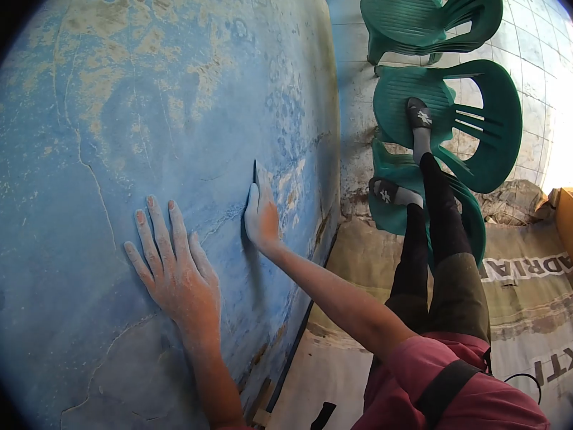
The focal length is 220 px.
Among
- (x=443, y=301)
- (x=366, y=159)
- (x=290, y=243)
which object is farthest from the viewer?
(x=366, y=159)

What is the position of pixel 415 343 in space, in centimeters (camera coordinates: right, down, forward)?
(15.3, 15.6, 19.8)

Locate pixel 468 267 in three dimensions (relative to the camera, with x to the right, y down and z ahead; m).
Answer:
(0.413, 0.118, 0.362)

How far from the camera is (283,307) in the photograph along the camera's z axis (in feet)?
2.334

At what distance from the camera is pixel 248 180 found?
44.4 cm

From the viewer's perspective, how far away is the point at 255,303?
0.523 meters

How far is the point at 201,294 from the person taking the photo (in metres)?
0.237

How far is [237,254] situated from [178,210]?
0.200 m

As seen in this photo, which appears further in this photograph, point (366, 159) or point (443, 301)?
point (366, 159)

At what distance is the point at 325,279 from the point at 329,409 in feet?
0.878

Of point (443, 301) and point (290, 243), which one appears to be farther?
point (290, 243)

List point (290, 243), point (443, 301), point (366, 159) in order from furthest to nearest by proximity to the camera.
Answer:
point (366, 159), point (290, 243), point (443, 301)

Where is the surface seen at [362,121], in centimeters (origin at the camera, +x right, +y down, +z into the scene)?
(53.0, -67.0, 138.9)

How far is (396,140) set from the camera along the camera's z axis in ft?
2.695

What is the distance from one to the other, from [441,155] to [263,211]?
786 mm

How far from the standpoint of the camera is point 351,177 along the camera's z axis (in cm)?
163.0

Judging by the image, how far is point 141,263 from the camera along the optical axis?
0.689 feet

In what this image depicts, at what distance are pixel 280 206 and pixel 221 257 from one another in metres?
0.281

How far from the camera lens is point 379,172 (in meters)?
0.952

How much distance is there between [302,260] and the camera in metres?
0.369

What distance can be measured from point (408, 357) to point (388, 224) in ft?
3.160

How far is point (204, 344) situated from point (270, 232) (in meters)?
0.234
